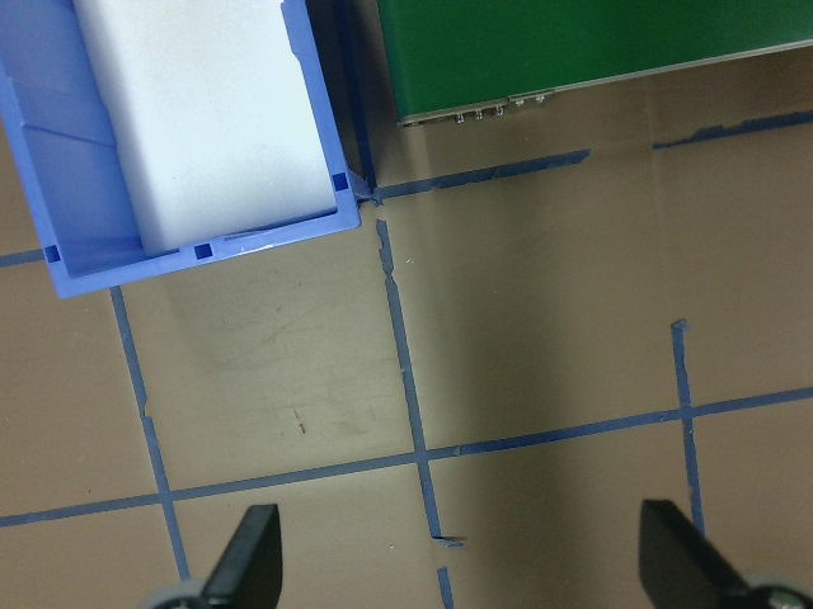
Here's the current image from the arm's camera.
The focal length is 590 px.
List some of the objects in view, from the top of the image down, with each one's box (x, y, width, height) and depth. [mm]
white foam sheet: [75, 0, 262, 254]; 481 mm
green board: [379, 0, 434, 123]; 410 mm
blue plastic bin: [0, 0, 363, 298]; 419 mm

